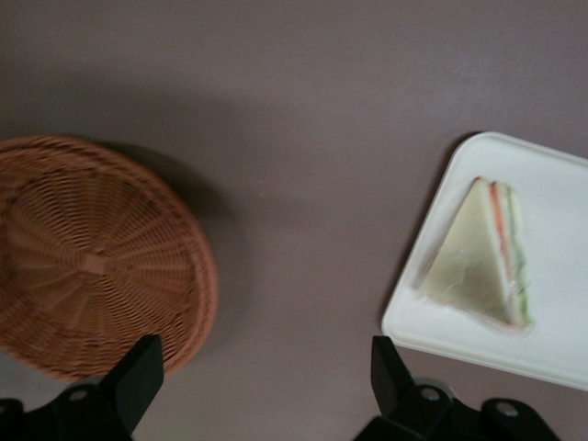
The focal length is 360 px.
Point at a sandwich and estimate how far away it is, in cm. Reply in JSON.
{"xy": [478, 262], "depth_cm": 40.9}
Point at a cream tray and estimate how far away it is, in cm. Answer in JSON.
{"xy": [551, 322], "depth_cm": 43.7}
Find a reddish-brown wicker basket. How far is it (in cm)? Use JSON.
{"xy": [93, 258], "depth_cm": 41.0}
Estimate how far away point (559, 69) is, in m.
0.34
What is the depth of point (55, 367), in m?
0.42
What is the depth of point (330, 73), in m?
0.35
